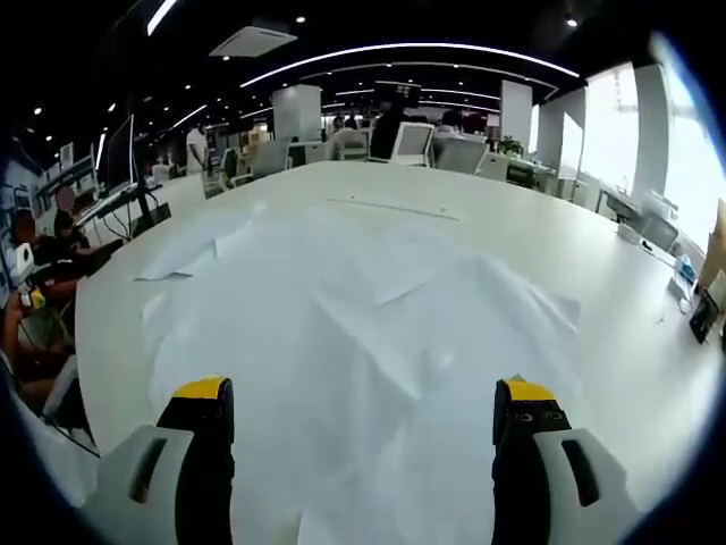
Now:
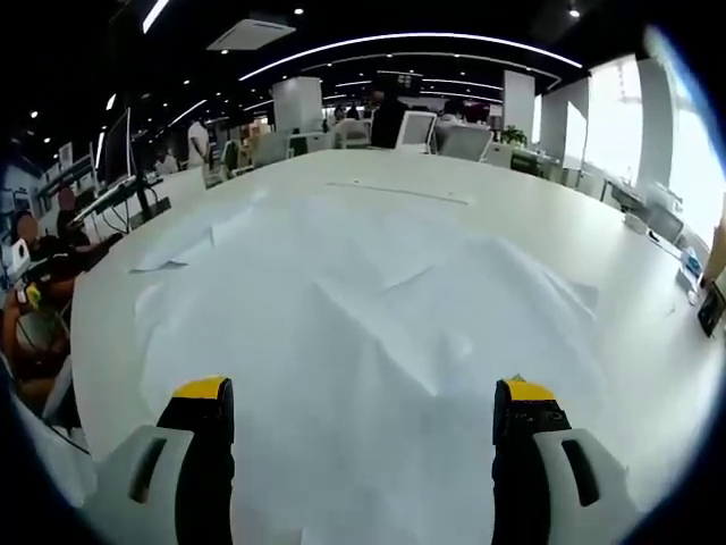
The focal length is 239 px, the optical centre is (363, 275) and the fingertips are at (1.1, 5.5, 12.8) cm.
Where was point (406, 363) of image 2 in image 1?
[396, 374]
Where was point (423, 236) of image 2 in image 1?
[415, 253]
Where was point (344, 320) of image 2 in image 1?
[338, 333]
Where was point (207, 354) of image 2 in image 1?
[214, 361]
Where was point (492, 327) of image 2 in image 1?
[475, 342]
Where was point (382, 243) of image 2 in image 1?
[376, 260]
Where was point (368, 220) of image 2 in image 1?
[363, 237]
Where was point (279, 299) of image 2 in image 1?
[280, 311]
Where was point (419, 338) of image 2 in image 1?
[408, 352]
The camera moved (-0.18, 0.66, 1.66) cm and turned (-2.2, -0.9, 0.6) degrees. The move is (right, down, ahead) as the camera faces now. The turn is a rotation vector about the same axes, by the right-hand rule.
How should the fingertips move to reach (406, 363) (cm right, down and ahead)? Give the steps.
In image 1: (396, 374)
Lens distortion: small
Corrected for the turn = (396, 374) rotated by (2.2, 0.9, -0.6) degrees = (400, 363)
Parallax in x = 400 − 406 = -6 px, too small to triangulate
Depth by eye ≈ 14.0 cm
Right of the camera ≈ 2.6 cm
Down from the camera ≈ 5.4 cm
From the fingertips = (right, down, depth) − fingertips = (2.6, 5.4, 14.0) − (1.1, 5.5, 12.8) = (1.5, -0.1, 1.2) cm
Would closing now pinch that exact spot? maybe
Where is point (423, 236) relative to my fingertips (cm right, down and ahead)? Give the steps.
In image 1: (415, 253)
Lens distortion: small
Corrected for the turn = (415, 253) rotated by (2.2, 0.9, -0.6) degrees = (419, 243)
Parallax in y = 243 − 236 = 7 px, too small to triangulate
Depth by eye ≈ 27.1 cm
Right of the camera ≈ 7.0 cm
Down from the camera ≈ -4.6 cm
From the fingertips = (right, down, depth) − fingertips = (7.0, -4.6, 27.1) − (1.1, 5.5, 12.8) = (5.9, -10.1, 14.3) cm
Would closing now pinch that exact spot? no
